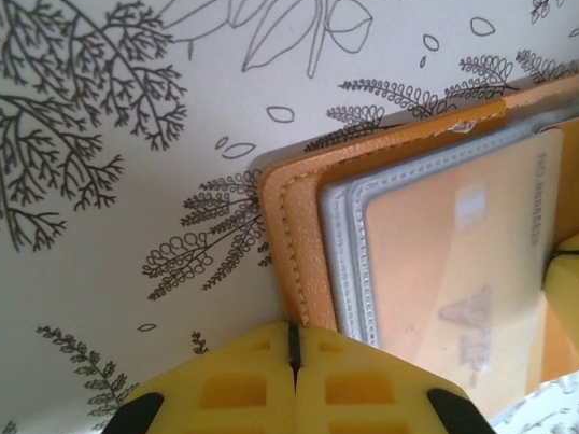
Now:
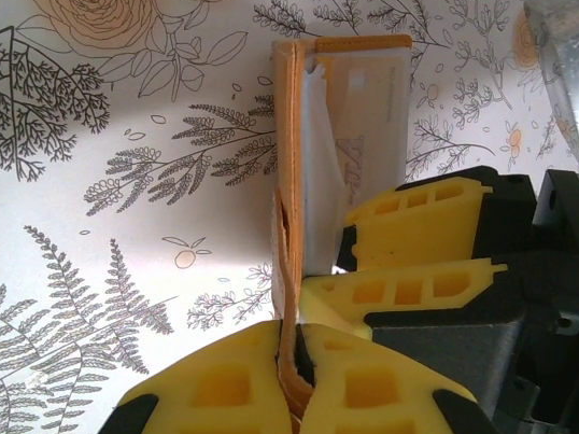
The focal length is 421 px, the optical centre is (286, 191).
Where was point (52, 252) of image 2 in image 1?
[91, 364]
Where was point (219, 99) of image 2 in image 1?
[395, 68]
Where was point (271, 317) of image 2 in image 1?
hidden
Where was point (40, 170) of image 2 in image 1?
[56, 228]
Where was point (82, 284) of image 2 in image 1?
hidden
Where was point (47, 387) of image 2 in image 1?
out of view
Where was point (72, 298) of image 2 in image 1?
hidden
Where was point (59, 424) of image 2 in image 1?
out of view
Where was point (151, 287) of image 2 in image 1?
hidden
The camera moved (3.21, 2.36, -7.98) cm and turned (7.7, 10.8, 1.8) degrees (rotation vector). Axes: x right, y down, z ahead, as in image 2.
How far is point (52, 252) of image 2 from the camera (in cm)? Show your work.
Match in image 1: (91, 364)
Lens distortion: small
Without the rotation = (91, 364) rotated by (-7.7, -10.8, -1.8) degrees = (-28, 470)
Disparity in y = 470 - 252 = 218 px
Pixels from centre = 470 - 191 = 279 px
Depth = (focal length * move down - pixels from centre * move ahead) / disparity = (421 * 2.36 - 279 * (-7.98)) / 218 = (993.56 - (-2226.42)) / 218 = 3219.98 / 218 = 14.8 cm
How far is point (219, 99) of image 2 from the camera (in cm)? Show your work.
Match in image 1: (395, 68)
Lens distortion: small
Without the rotation = (395, 68) rotated by (-7.7, -10.8, -1.8) degrees = (309, 128)
Disparity in x = 309 - 219 = 90 px
Pixels from centre = 309 - 286 = 23 px
Depth = (focal length * move right - pixels from centre * move ahead) / disparity = (421 * 3.21 - 23 * (-7.98)) / 90 = (1351.41 - (-183.54)) / 90 = 1534.95 / 90 = 17.1 cm
